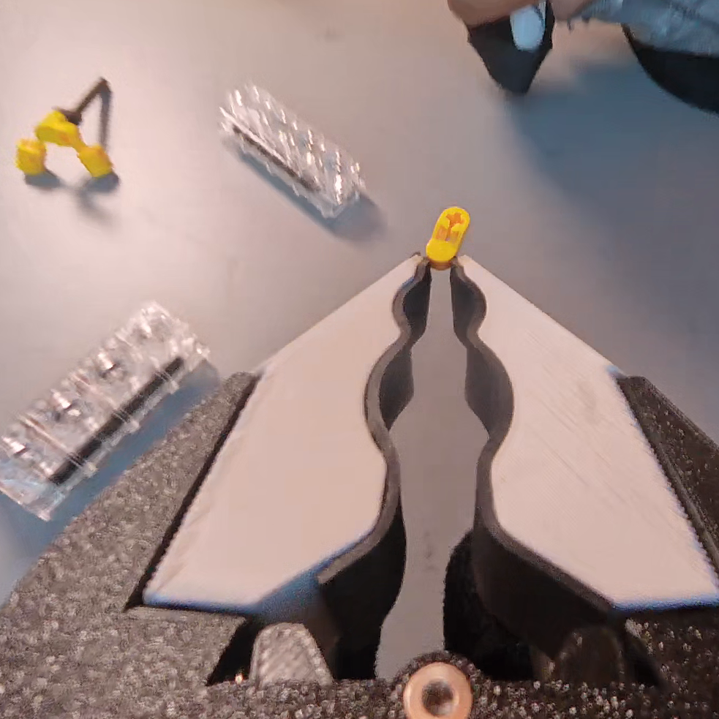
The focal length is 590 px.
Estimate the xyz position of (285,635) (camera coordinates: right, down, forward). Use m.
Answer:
(-0.006, 0.028, 0.064)

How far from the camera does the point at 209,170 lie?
253 mm

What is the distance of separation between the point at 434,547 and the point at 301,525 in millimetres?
116

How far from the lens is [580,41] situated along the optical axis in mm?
311

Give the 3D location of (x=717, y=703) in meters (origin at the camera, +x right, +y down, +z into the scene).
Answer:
(0.034, 0.032, 0.052)

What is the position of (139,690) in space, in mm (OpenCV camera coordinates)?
(-20, 31, 62)

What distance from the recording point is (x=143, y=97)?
0.897 ft

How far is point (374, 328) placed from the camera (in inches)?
4.30

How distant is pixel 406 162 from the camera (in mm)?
261

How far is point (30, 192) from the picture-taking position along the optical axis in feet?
0.803

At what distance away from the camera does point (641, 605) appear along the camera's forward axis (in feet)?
0.201

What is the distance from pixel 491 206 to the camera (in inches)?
9.81

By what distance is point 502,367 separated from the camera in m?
0.097
